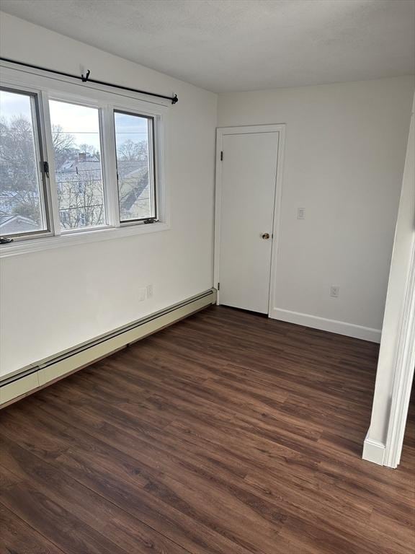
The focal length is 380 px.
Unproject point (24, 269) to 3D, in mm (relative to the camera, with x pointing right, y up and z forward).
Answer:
(-1253, 52, 2631)

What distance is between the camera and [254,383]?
3.06 meters

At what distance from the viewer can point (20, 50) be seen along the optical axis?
2.40 m

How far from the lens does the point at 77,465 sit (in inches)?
85.1

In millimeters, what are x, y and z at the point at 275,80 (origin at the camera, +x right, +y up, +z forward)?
(635, 1830, 3574)

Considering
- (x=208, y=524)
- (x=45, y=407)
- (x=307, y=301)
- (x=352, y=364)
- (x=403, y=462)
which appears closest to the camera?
(x=208, y=524)

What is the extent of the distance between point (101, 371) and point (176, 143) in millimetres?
2291

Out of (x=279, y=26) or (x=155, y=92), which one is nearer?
(x=279, y=26)

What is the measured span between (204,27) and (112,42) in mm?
742

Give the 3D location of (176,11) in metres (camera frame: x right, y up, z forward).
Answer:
(-0.18, 1.49, 2.15)

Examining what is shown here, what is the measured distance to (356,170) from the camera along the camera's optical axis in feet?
12.0

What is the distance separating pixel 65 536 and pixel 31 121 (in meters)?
2.47

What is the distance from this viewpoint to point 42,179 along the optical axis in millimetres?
2740

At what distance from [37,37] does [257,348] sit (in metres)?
2.98

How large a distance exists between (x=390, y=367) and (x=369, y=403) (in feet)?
2.65

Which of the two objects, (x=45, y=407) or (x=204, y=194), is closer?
(x=45, y=407)

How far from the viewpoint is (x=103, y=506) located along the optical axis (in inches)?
75.0

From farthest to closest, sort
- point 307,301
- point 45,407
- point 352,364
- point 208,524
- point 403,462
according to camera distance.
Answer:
point 307,301 > point 352,364 > point 45,407 > point 403,462 > point 208,524

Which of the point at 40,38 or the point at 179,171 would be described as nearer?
the point at 40,38

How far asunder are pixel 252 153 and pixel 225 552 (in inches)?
142

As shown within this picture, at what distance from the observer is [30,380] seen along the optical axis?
8.82 ft

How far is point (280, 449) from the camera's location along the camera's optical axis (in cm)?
232

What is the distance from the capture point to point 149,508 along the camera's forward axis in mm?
1893
